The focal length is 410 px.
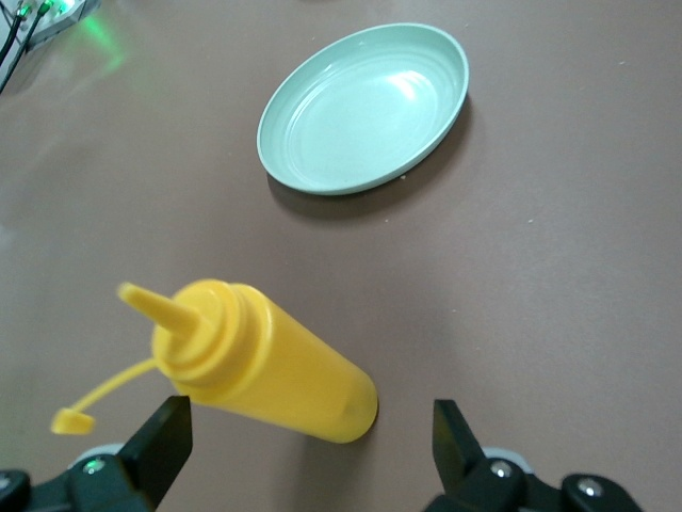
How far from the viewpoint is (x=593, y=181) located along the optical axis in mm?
272

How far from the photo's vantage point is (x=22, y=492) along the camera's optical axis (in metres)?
0.098

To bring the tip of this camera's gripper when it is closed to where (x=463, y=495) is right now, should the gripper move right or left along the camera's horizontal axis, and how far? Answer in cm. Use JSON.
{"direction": "right", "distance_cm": 3.8}

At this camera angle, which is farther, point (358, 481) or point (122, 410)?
point (122, 410)

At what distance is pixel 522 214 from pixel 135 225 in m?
0.390

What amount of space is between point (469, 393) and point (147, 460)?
180mm

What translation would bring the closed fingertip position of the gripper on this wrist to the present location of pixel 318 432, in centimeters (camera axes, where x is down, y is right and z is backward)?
(3.0, -0.2, -4.8)

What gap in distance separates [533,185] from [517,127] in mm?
57

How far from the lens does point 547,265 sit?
0.846 feet

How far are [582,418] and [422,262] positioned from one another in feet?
0.433

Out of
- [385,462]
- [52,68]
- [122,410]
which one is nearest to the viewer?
[385,462]

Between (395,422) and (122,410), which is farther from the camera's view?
(122,410)

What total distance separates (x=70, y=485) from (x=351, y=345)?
19.8 cm

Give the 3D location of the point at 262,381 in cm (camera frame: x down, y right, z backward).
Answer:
(4.3, -2.8, -14.4)

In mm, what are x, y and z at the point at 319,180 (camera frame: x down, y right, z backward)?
(-66, -21, -357)

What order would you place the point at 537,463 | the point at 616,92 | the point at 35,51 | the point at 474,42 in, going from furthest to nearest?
1. the point at 35,51
2. the point at 474,42
3. the point at 616,92
4. the point at 537,463

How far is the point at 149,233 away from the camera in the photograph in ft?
1.424

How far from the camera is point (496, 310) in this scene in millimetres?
256

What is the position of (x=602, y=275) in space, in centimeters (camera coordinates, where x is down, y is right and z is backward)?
(1.1, 15.3, -24.2)

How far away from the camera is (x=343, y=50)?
16.40 inches

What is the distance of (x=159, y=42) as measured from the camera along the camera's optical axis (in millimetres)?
666

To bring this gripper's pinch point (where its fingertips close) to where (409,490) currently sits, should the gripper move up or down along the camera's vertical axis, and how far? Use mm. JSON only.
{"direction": "down", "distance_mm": 70}

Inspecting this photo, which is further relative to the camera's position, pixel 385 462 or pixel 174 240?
pixel 174 240

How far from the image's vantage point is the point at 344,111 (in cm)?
39.3

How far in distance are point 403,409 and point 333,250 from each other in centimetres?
13.3

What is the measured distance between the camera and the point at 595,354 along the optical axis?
0.736 ft

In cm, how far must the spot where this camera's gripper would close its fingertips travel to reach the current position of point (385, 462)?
10.3
